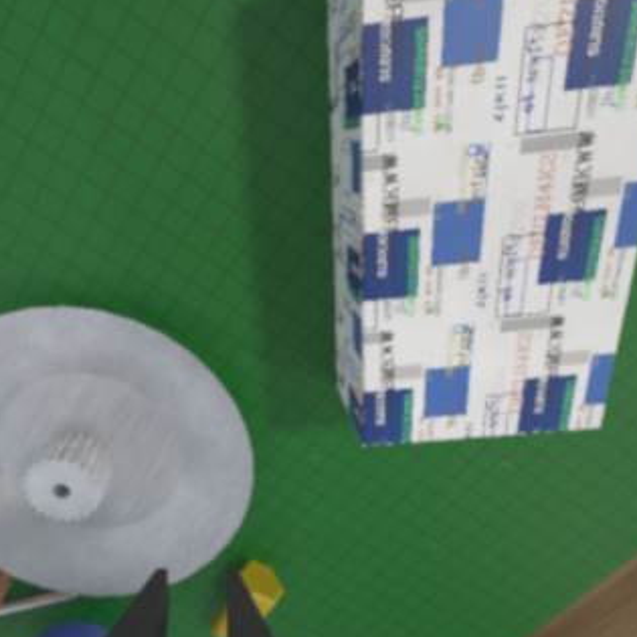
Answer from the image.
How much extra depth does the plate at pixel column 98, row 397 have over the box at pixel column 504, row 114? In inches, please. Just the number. 2.2
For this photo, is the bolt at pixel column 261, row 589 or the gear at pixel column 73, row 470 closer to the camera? gear
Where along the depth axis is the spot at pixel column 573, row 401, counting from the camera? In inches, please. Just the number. 7.8
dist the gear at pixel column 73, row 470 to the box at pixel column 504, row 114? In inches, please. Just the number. 8.5
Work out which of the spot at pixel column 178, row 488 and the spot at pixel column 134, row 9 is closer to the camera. spot at pixel column 134, row 9
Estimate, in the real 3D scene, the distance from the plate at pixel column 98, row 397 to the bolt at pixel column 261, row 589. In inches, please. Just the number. 5.4
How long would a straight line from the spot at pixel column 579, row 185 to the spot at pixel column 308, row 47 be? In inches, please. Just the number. 4.2
